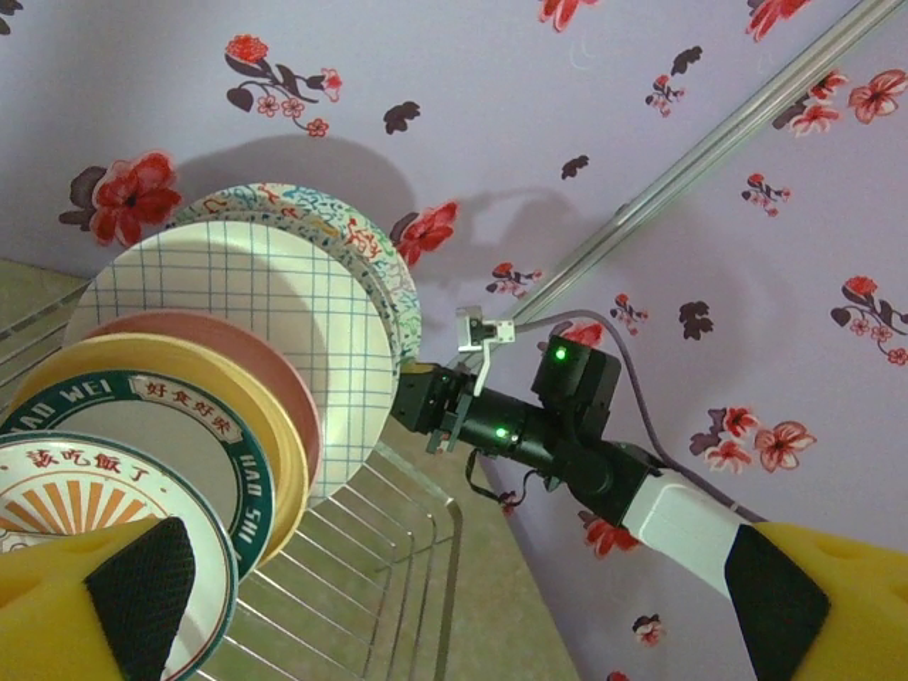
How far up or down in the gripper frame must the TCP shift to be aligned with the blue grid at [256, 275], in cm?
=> The up/down offset of the blue grid at [256, 275] from the tool axis, in the gripper frame, is 10.0 centimetres down.
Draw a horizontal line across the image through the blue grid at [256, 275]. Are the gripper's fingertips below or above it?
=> In the image, the gripper's fingertips are below the blue grid at [256, 275].
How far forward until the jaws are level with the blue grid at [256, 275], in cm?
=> In the pointing direction, the distance still to close between the jaws and the blue grid at [256, 275] is 34.3 centimetres.
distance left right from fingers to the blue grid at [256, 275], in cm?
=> The arm's lateral step to align the jaws with the blue grid at [256, 275] is 16.6 centimetres left.
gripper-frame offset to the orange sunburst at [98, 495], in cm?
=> Measured from the fingertips in the gripper's own frame, the orange sunburst at [98, 495] lies 20.4 centimetres left, 15.6 centimetres down and 15.6 centimetres forward.
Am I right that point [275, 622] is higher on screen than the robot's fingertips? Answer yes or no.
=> No.
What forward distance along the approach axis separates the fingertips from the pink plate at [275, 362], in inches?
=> Only counting the approach direction, the pink plate at [275, 362] is forward of the fingertip plane by 10.2 inches.
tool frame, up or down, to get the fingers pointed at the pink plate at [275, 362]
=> To aim directly at the pink plate at [275, 362], the end effector must shift, in its own frame, down.
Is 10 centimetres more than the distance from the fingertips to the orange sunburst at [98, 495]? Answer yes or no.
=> No
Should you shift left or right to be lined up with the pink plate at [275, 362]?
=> For alignment with the pink plate at [275, 362], the direction of travel is left.
